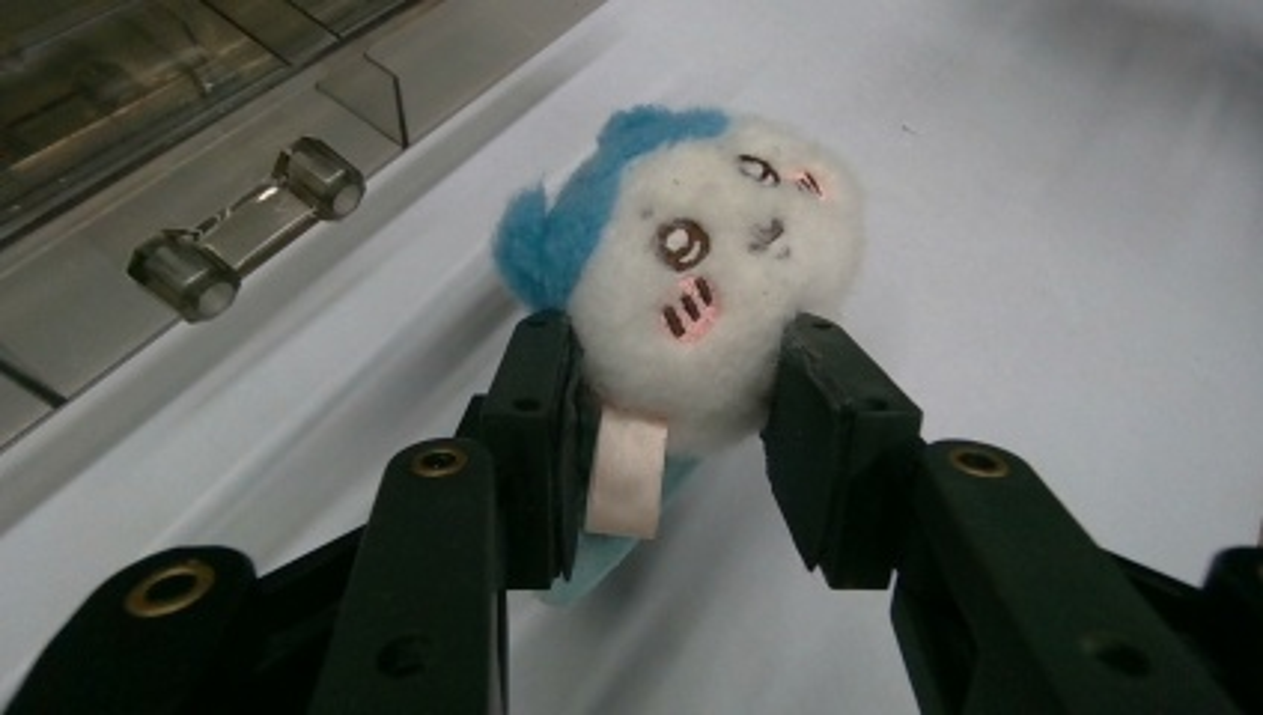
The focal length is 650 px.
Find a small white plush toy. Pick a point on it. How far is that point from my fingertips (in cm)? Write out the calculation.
Where the fingertips would meet: at (689, 369), depth ≈ 11.2 cm
Small white plush toy: at (689, 242), depth ≈ 8.3 cm
Ahead = object depth - fingertip depth = 8.3 - 11.2 = -2.9 cm
Right of the fingertips ≈ -0.2 cm
Down from the fingertips ≈ -1.7 cm
Total distance = √(ahead² + right² + down²) = √((-2.9)² + (-0.2)² + (-1.7)²) = 3.4 cm
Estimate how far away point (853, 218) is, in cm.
9.4
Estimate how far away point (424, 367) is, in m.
0.14
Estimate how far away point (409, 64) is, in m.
0.18
